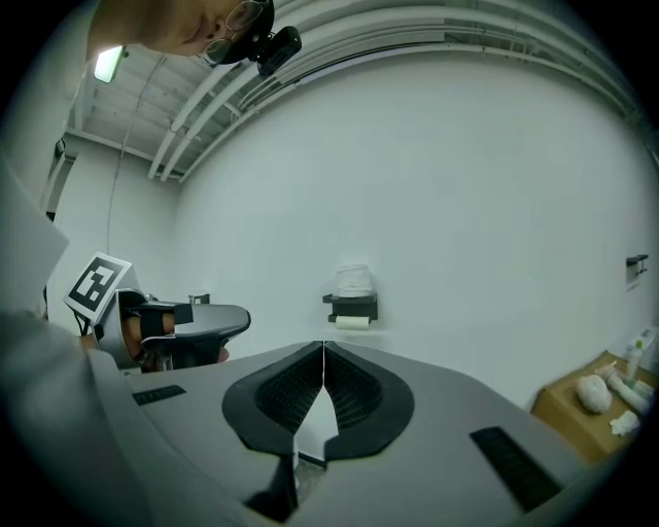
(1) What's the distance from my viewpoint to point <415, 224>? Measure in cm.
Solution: 47.7 centimeters
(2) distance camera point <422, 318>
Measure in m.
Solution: 0.450 meters
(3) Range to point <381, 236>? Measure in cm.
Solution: 52.3 centimeters
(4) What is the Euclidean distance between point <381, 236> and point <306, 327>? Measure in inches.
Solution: 18.4 inches
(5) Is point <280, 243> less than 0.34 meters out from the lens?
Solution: No
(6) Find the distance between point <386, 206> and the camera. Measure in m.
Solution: 0.519 meters
